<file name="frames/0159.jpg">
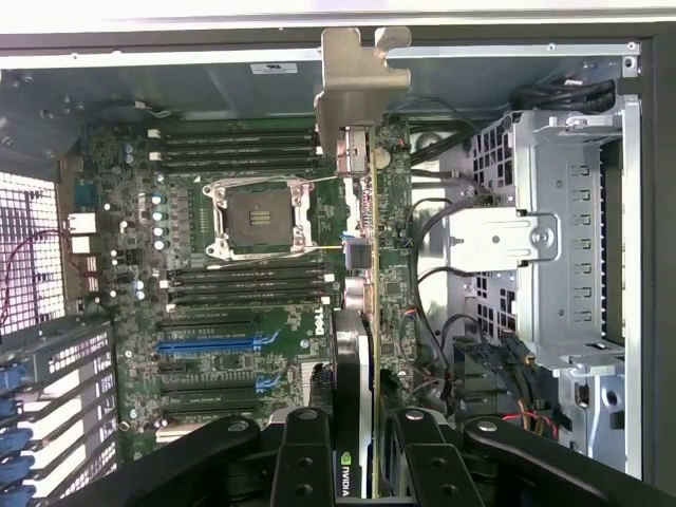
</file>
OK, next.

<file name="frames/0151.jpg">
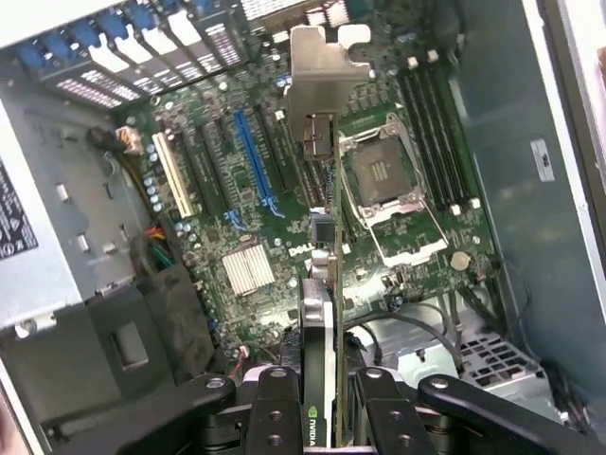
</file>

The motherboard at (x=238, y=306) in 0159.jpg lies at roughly 389 mm from the camera.
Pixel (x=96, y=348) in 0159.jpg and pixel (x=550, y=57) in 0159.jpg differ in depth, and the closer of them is pixel (x=550, y=57) in 0159.jpg.
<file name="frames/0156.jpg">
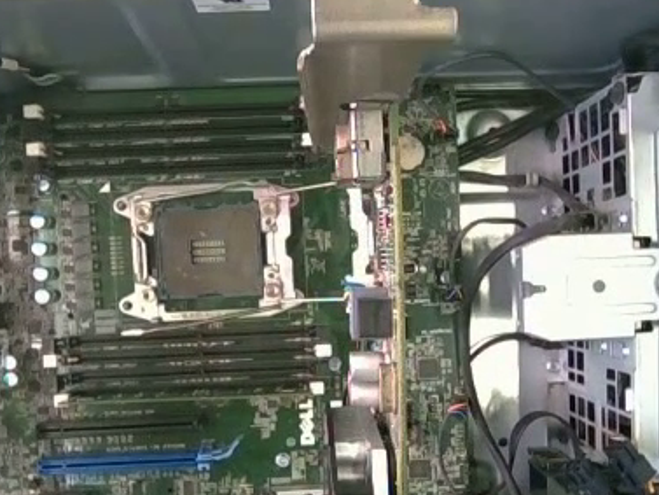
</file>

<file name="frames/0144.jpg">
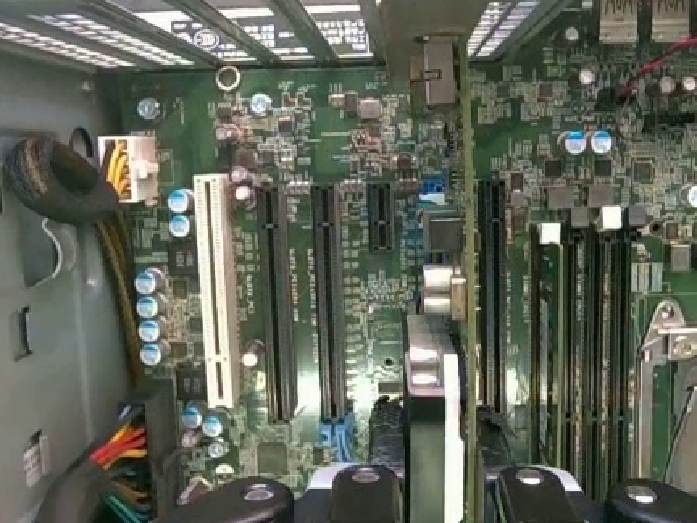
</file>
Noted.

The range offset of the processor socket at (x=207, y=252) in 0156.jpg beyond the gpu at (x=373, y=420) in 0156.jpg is 242 mm.
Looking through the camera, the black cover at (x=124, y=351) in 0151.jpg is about 262 mm away.
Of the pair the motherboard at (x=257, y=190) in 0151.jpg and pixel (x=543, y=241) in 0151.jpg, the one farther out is the motherboard at (x=257, y=190) in 0151.jpg.
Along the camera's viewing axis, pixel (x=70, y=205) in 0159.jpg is 359 mm out.
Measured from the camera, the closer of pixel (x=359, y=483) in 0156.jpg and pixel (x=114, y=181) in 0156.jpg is pixel (x=359, y=483) in 0156.jpg.
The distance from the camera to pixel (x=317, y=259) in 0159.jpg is 390 mm.
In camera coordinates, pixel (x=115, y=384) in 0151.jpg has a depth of 251 mm.
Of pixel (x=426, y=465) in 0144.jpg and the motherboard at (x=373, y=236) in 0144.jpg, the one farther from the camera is the motherboard at (x=373, y=236) in 0144.jpg.
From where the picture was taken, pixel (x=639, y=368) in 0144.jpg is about 238 mm away.
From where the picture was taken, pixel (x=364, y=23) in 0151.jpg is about 362 mm away.
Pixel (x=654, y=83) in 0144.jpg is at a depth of 219 mm.
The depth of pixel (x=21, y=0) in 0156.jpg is 258 mm.
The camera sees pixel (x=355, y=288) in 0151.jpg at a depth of 391 mm.
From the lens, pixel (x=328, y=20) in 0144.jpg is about 163 mm away.
